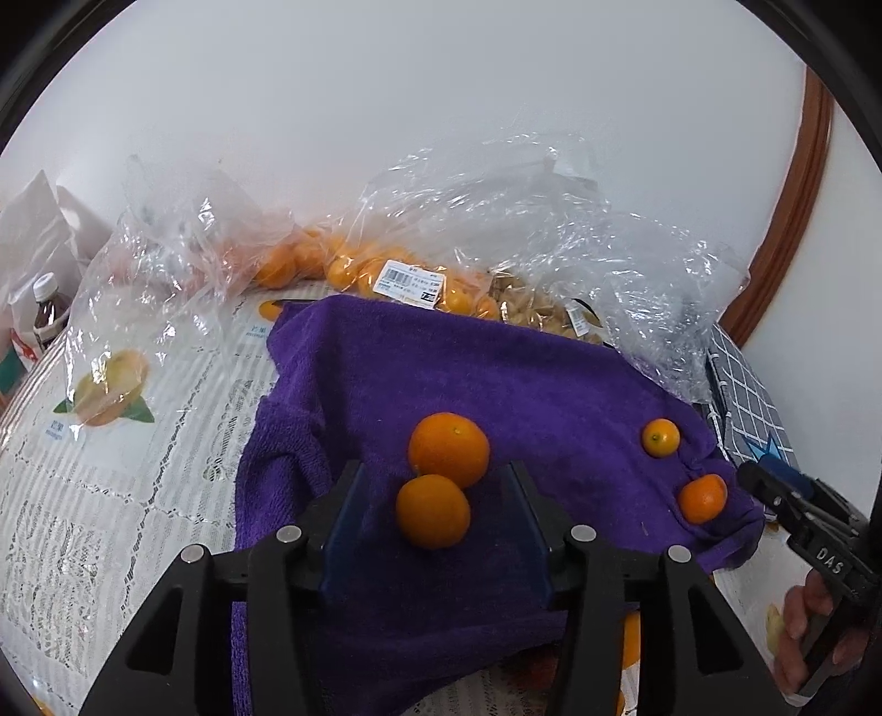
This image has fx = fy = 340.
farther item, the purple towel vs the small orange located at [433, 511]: purple towel
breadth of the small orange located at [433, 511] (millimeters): 31
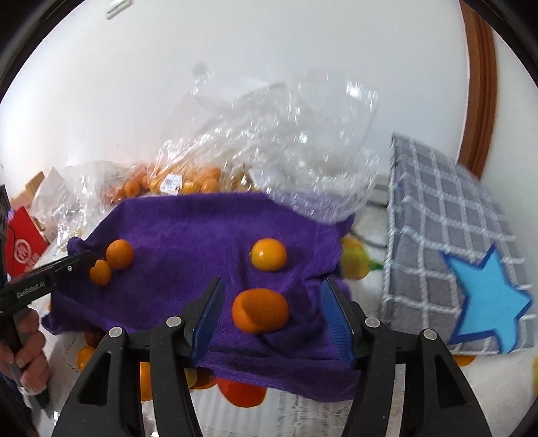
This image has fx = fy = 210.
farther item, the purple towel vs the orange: purple towel
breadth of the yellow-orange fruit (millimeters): 35
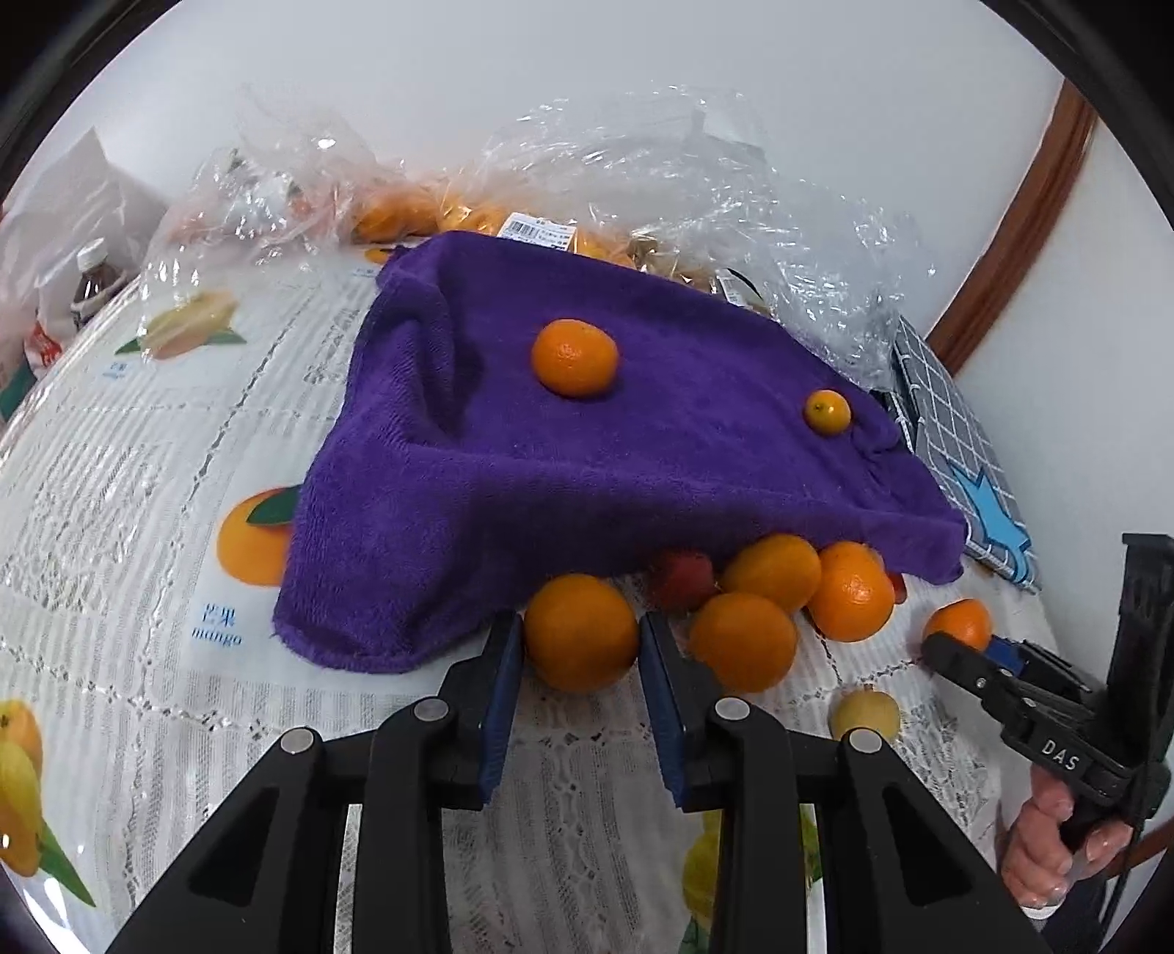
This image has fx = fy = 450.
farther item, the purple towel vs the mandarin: mandarin
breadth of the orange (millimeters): 29
